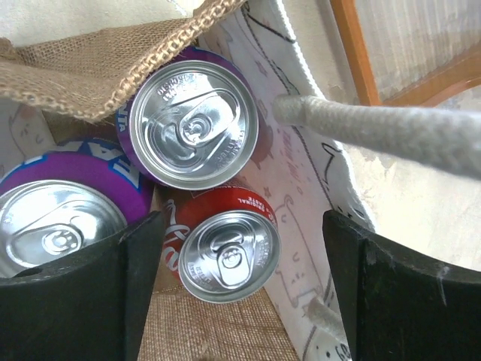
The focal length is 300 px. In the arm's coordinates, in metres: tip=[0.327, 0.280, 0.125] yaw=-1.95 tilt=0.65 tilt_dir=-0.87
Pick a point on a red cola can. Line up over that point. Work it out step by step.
Red cola can: at (226, 259)
Where the gripper would land: (243, 215)
Error right in the image ~ -0.011 m
Error up in the image ~ -0.021 m
Image right, in the arm's axes = (cos(yaw), sin(yaw)) = (cos(-1.95), sin(-1.95)) = (-0.370, -0.929)
Image up, in the arm's axes = (-sin(yaw), cos(yaw)) = (0.929, -0.370)
Move = error right * image right + error up * image up = -0.011 * (-0.370, -0.929) + (-0.021) * (0.929, -0.370) = (-0.015, 0.018) m
New position = tip + move = (0.327, 0.280) + (-0.015, 0.018) = (0.312, 0.298) m
Length of the move = sqrt((-0.015)**2 + 0.018**2) = 0.023 m
Lined up before moving (within 0.02 m)? 0.023 >= 0.02, so no
